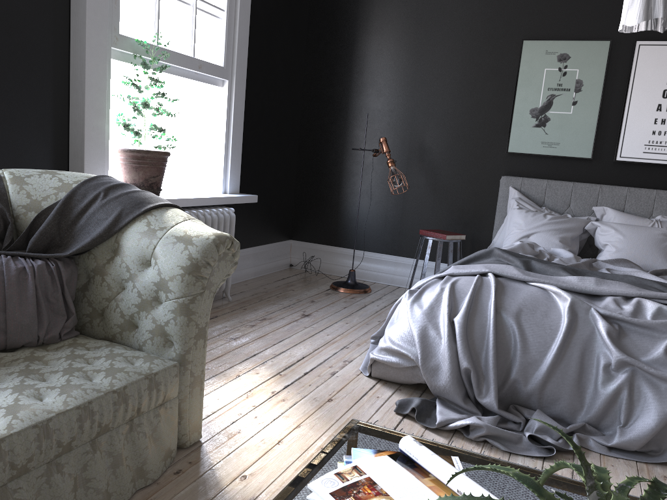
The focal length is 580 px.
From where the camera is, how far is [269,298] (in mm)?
5305

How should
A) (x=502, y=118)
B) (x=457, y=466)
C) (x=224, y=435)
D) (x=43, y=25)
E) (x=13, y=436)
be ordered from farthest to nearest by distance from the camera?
(x=502, y=118) → (x=43, y=25) → (x=224, y=435) → (x=13, y=436) → (x=457, y=466)

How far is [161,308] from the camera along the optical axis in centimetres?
247

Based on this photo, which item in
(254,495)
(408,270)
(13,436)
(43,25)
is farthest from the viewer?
(408,270)

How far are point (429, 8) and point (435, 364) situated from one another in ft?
13.6

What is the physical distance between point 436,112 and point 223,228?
2.60m

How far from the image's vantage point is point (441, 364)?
10.4 ft

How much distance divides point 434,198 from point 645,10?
4132 millimetres

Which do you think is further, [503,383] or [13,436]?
[503,383]

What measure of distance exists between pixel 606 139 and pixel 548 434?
11.5 feet

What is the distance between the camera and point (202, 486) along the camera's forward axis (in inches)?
89.3

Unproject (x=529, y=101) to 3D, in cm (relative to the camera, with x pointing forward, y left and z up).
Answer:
(555, -189, 154)

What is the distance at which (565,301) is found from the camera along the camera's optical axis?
10.6ft

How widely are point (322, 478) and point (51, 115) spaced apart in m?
3.25

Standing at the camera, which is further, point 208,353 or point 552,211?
point 552,211

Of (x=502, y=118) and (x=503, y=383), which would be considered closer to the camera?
(x=503, y=383)

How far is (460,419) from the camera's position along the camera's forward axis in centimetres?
298

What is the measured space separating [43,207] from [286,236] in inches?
166

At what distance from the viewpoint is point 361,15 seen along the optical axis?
6.16 metres

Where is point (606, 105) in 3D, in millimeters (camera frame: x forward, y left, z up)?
(5341, -2527, 1441)

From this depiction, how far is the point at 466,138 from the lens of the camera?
5883 millimetres

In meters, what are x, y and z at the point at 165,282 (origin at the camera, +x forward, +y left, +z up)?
(2.44, 0.71, -0.09)

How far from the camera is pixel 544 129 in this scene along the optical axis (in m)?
5.53
